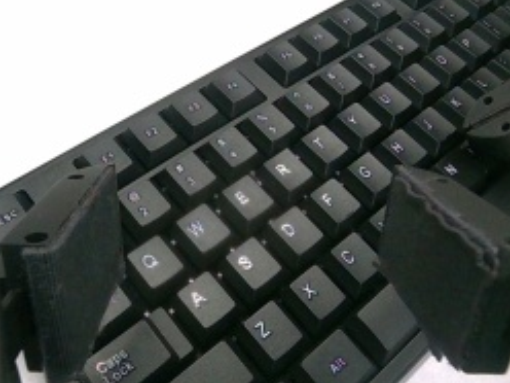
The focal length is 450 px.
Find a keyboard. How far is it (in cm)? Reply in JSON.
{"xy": [260, 342], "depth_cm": 12.8}
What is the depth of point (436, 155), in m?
0.17
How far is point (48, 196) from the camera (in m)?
0.09
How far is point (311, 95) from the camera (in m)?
0.17
